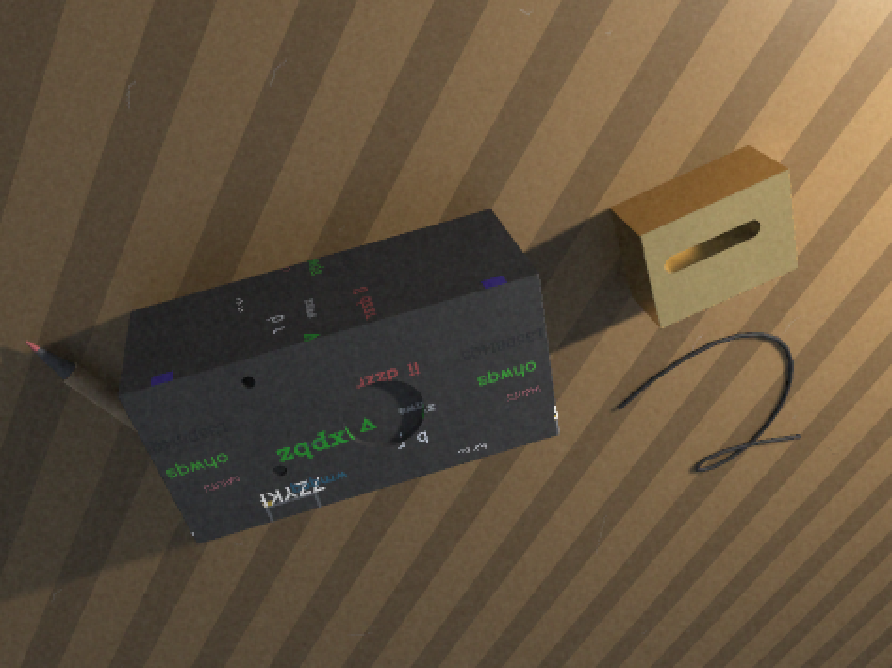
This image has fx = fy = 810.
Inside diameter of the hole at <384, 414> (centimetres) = 4.1
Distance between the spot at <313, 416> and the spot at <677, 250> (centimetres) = 21.1
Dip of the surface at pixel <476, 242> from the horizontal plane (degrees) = 90
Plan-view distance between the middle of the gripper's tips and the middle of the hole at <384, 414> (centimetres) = 14.6
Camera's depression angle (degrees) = 56
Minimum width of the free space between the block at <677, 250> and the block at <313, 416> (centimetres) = 6.7
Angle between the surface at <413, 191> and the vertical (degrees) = 90
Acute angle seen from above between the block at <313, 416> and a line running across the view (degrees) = 11
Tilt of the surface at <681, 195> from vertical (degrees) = 0
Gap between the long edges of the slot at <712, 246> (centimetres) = 1.1
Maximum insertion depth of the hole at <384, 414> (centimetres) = 0.4
